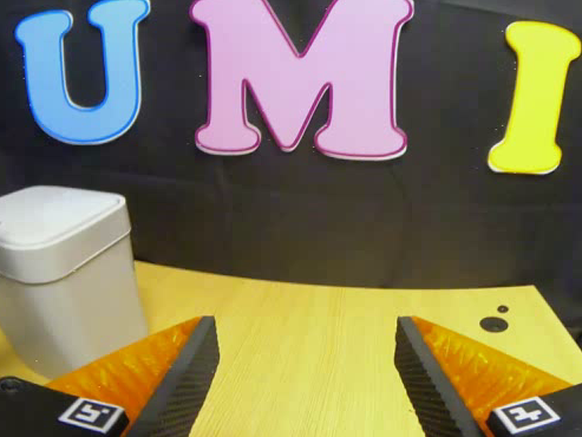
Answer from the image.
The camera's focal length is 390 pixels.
Say whether the bin seen at (46, 267) sits closer to the lens than the surface at (449, 279) does. Write 1 for yes and 0 for no. 1
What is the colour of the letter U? Blue
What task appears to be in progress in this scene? Unclear; the open gripper holds nothing
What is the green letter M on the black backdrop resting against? The letter M is pink rather than green, and it is against the black backdrop.
distance camera the surface at (501, 82) The estimated depth of the surface at (501, 82) from the camera is 51.7 cm.
How far does the surface at (400, 223) lie from the point of view of this shot? The z-distance from the camera to the surface at (400, 223) is 66.0 cm.
At what distance from the camera does the surface at (521, 25) appear? Along the camera's viewing axis, the surface at (521, 25) is 46.4 cm out.
